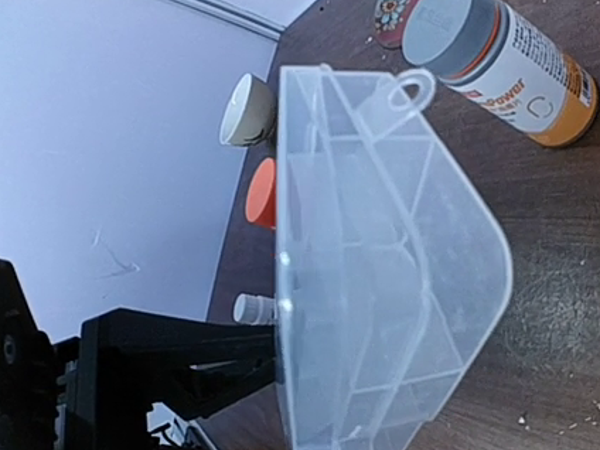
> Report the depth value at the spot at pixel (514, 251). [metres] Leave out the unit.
0.264
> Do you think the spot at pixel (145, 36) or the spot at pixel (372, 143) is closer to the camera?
spot at pixel (372, 143)
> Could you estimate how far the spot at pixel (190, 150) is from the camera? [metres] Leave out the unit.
0.847
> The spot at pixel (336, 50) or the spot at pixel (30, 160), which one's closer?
spot at pixel (336, 50)
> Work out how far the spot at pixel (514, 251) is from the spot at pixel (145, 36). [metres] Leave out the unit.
0.786
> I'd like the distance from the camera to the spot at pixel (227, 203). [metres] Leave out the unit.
0.870
